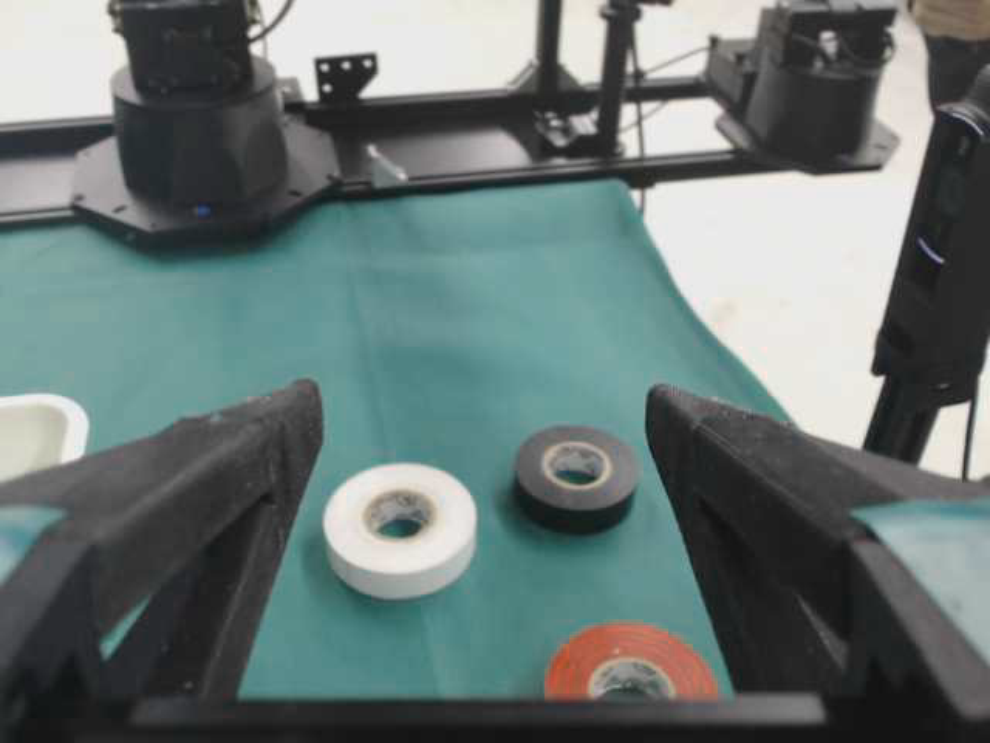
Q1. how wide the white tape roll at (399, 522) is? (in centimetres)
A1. Maybe 7.5 centimetres.

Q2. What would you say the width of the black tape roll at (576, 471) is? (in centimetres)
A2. It's about 6.4 centimetres across.

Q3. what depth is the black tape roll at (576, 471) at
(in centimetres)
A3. 55.2 centimetres.

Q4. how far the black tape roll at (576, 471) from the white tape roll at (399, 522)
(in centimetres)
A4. Best guess: 10.4 centimetres.

